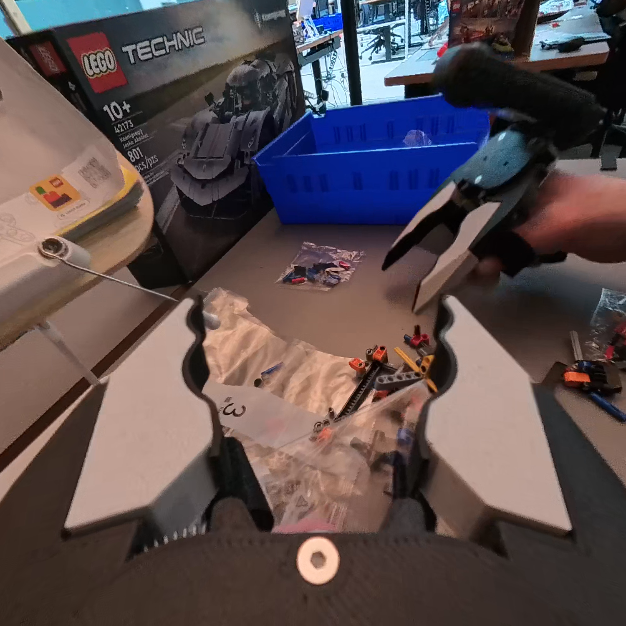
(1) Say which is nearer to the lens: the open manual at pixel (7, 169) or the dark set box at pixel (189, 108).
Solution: the open manual
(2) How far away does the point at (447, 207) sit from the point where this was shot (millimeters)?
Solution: about 310 mm
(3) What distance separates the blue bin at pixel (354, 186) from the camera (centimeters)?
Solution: about 43.9 cm
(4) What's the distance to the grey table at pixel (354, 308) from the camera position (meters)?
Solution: about 0.357 m
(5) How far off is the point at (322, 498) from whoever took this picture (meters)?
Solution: about 0.219 m
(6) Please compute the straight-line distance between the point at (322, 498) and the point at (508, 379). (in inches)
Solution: about 7.0 in
